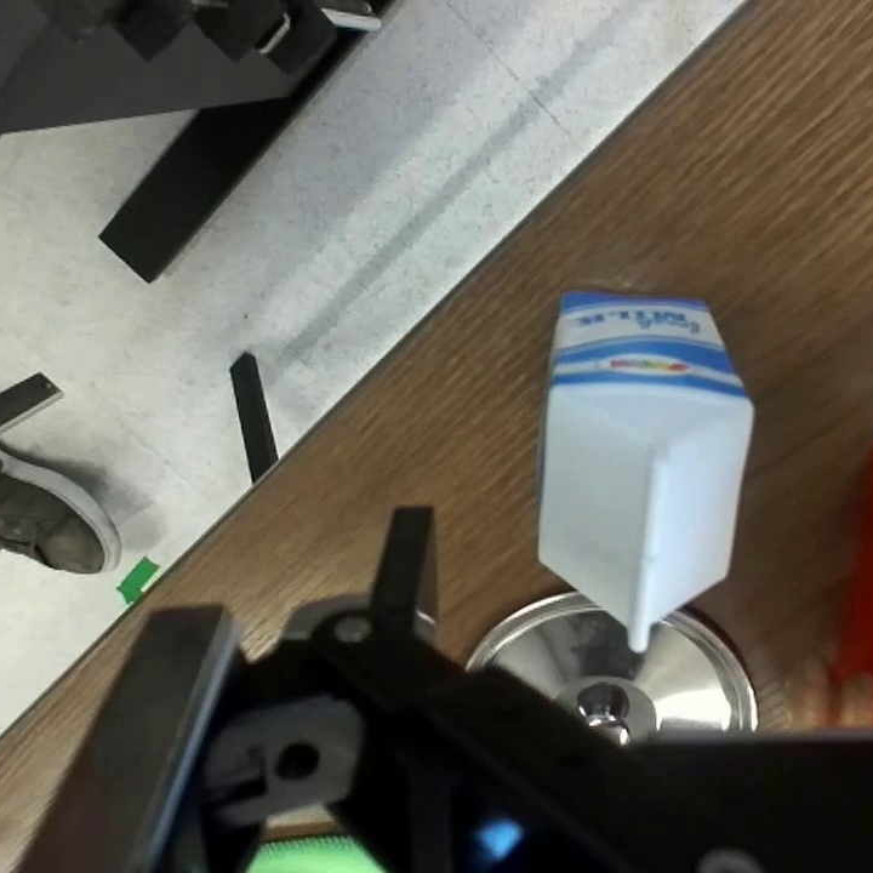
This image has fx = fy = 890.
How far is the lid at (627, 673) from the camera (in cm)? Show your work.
Physical size ≈ 9.1 cm
Edges: (478, 647), (753, 696)
Apparent size = √((753 − 478)² + (696 − 647)²) = 279 px
Distance = focal length × physical size ÷ apparent size = 890 × 9.1 ÷ 279 = 29.0 cm
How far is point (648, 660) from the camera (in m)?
0.29
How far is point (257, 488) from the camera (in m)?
0.28
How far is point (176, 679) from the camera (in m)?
0.10
